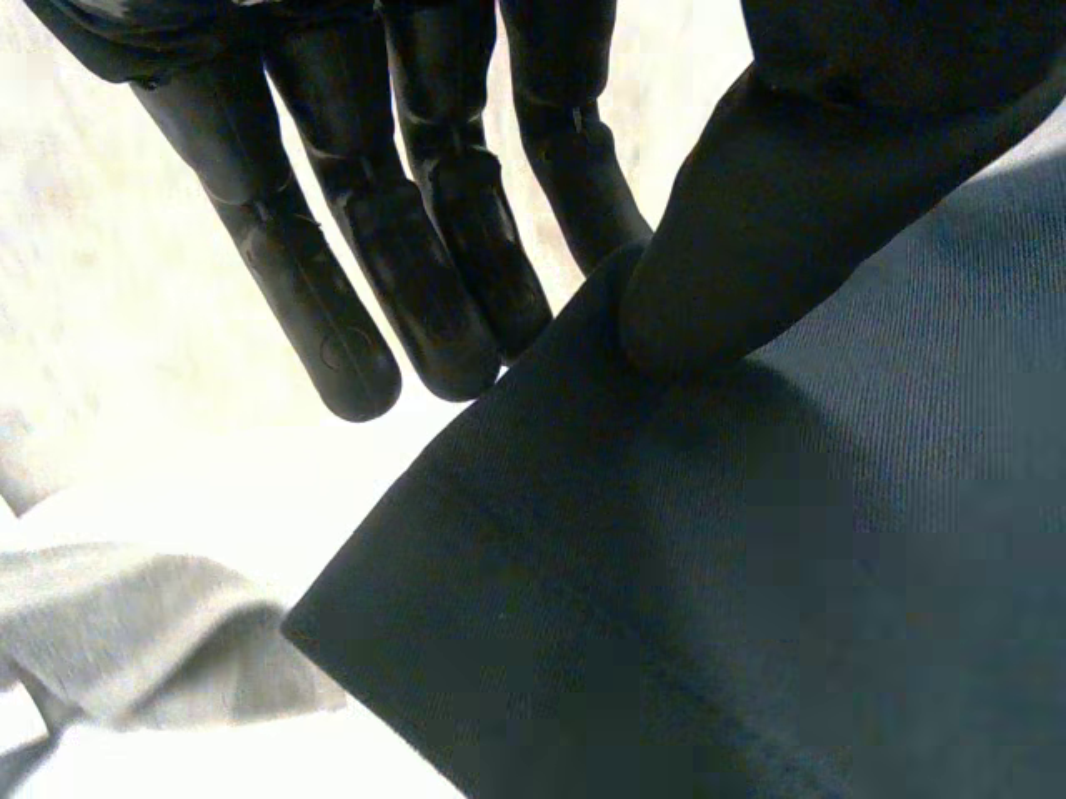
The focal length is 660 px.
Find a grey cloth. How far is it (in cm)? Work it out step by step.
Position in the image: (150, 633)
Edges: (164, 553), (175, 727)
Size in pixels = √((175 - 164)² + (727 - 553)²) = 174 px
Physical size ≈ 9.1 cm
Depth = focal length · physical size / size in pixels = 660 · 9.1 / 174 = 34.5 cm
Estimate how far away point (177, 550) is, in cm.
36.8
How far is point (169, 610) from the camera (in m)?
0.337
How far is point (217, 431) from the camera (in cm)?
66.5
